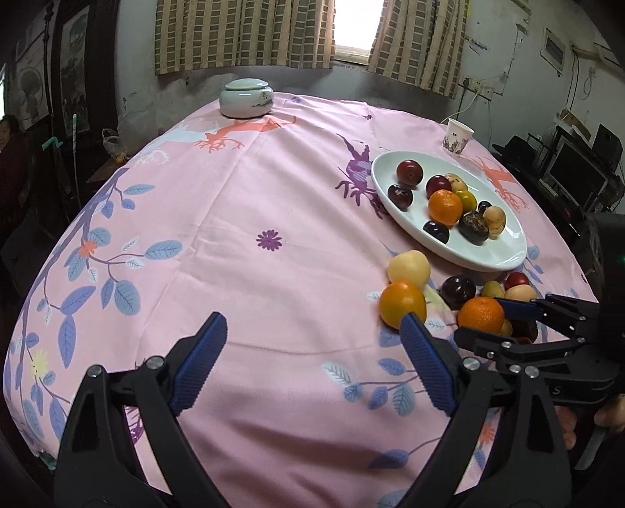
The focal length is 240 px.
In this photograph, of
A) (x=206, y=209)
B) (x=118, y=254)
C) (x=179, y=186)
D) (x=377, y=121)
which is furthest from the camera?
(x=377, y=121)

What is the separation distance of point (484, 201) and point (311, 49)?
0.960 meters

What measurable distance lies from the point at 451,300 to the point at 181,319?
0.231 m

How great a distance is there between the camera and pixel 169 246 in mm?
211

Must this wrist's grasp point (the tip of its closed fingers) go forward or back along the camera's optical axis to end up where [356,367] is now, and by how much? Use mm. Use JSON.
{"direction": "forward", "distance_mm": 26}

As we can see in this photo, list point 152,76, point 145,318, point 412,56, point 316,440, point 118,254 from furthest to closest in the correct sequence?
point 152,76, point 412,56, point 118,254, point 145,318, point 316,440

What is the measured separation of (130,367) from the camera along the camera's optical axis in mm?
122

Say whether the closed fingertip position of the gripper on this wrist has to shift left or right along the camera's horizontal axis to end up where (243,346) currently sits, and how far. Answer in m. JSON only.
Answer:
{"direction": "left", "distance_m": 0.049}

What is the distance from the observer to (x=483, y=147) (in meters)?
0.570

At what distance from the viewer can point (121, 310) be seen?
153mm

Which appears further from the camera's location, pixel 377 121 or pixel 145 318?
pixel 377 121

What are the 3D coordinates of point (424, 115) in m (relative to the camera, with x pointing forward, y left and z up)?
(1.042, -0.602, 0.709)

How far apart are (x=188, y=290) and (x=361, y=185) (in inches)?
9.94

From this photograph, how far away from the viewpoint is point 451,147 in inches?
18.65

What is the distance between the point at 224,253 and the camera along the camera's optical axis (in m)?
0.215

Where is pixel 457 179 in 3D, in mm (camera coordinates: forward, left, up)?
(310, -223, 104)

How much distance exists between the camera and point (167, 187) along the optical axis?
0.273m

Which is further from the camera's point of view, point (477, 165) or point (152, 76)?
point (152, 76)

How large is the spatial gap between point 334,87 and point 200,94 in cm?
70.6

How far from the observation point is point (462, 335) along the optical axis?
14.6 cm

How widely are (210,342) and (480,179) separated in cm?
54.2

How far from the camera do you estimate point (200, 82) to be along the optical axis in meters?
0.935

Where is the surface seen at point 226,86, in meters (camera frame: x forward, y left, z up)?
(0.454, 0.205, 0.387)

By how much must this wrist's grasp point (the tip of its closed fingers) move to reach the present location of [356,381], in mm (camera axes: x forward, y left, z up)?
(18, -32, -59)

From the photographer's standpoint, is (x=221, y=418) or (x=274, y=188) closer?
(x=221, y=418)

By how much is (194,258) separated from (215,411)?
13.8 cm

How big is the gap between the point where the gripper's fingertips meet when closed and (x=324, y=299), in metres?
0.065
